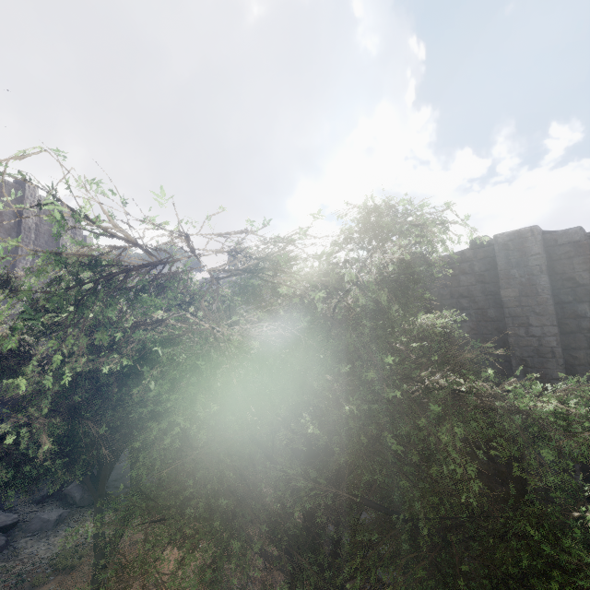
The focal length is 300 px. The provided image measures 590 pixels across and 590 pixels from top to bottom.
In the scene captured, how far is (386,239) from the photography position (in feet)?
14.8

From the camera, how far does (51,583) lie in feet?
33.7

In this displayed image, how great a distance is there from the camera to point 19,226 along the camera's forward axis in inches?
1040

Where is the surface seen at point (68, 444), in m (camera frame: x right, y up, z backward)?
(-6.91, -4.57, -9.01)

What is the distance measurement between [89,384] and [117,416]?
28.0 inches

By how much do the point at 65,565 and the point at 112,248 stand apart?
595 inches

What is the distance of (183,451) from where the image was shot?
5023 millimetres

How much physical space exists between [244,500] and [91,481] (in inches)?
318

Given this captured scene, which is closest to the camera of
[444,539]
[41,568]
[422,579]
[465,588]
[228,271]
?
[228,271]

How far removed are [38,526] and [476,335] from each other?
20085 mm

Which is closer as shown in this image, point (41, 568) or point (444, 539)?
point (444, 539)

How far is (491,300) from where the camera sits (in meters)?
11.0

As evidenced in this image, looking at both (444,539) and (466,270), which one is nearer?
(444,539)

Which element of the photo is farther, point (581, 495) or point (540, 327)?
point (540, 327)

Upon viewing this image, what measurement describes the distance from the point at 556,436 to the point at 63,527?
1852 centimetres

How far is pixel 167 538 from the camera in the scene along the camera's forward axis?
14.0ft

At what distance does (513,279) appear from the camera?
33.3 ft

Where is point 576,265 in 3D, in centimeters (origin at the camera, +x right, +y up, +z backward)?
(882, 91, -923)

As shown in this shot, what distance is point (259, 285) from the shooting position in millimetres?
8211

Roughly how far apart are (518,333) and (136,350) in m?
11.3

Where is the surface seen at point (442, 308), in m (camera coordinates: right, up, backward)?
(6.16, -0.56, -12.35)

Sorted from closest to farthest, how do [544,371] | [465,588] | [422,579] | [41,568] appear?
[465,588]
[422,579]
[544,371]
[41,568]

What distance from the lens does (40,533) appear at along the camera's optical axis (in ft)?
41.4
